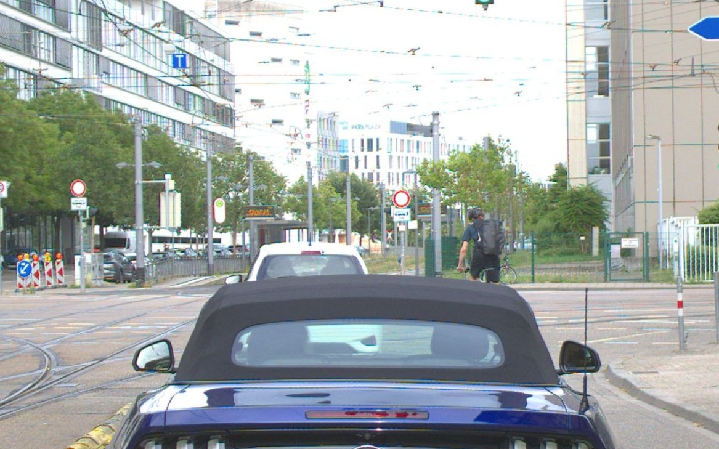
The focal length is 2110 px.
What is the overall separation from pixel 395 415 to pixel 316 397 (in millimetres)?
489

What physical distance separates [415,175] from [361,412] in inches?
2571

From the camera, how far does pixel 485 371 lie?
26.8 feet

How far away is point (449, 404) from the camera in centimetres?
703

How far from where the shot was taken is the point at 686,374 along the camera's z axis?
23.0m

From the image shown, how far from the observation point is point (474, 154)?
7722cm

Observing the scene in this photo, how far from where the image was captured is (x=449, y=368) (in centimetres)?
718

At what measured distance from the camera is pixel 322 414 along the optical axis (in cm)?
671

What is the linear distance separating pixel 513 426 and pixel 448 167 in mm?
71044

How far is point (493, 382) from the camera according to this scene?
7.22 m

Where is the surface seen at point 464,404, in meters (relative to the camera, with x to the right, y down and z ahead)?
(0.35, 0.60, 7.05)

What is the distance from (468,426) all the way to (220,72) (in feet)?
136

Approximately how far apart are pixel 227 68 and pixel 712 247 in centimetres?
2794

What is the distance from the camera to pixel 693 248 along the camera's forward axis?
7060cm

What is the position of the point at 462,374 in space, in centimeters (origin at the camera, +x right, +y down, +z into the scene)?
(35, 51, 723)

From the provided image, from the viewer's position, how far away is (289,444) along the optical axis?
6.62 metres

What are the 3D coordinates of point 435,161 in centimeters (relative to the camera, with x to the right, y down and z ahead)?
(280, -233, 7788)
